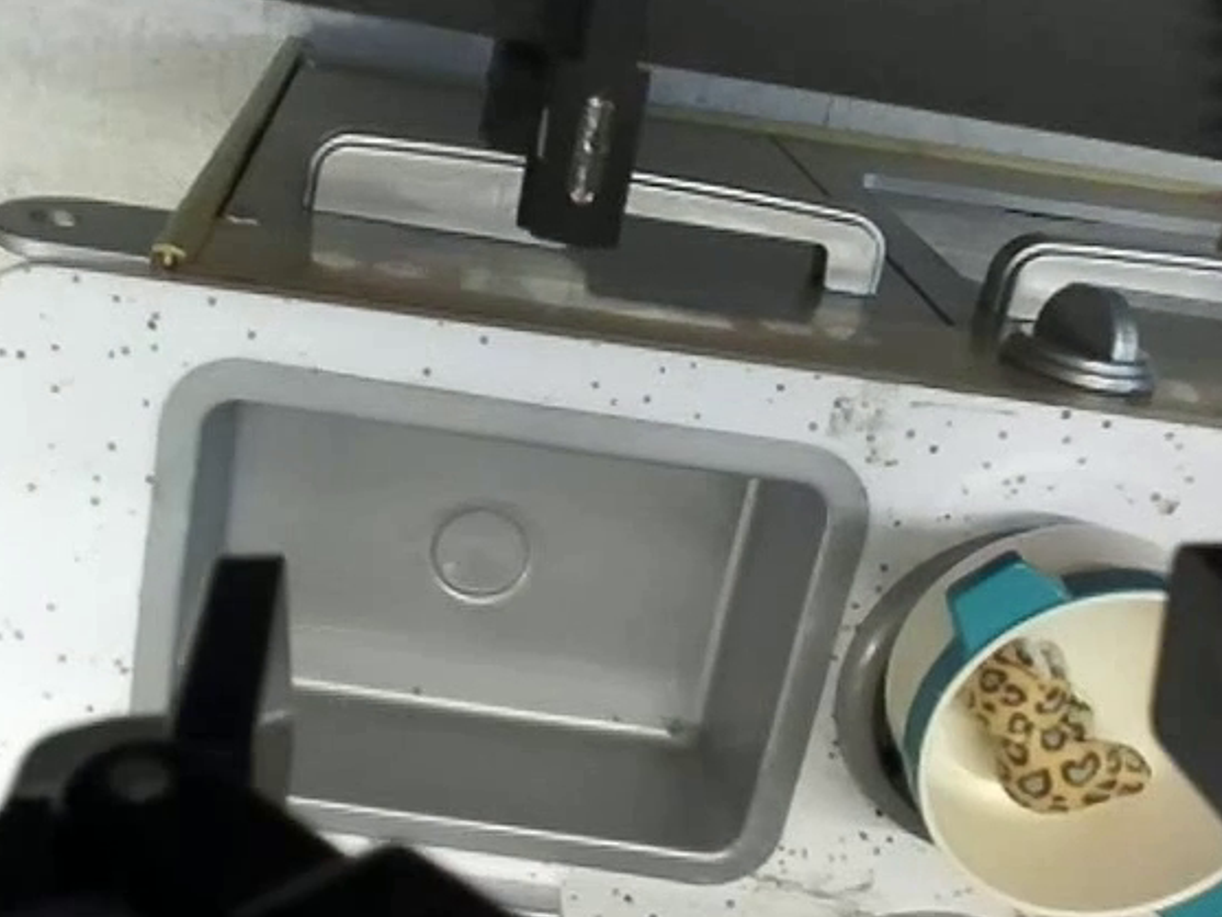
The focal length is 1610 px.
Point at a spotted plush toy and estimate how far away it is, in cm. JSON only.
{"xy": [1049, 740], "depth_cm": 57.6}
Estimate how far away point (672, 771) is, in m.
0.673
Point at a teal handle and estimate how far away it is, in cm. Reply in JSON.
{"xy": [999, 599], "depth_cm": 55.6}
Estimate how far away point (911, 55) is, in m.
0.350
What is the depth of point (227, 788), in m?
0.113
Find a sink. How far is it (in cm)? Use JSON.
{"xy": [593, 573], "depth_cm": 66.4}
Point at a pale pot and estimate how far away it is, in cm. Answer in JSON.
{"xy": [1100, 861], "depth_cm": 58.2}
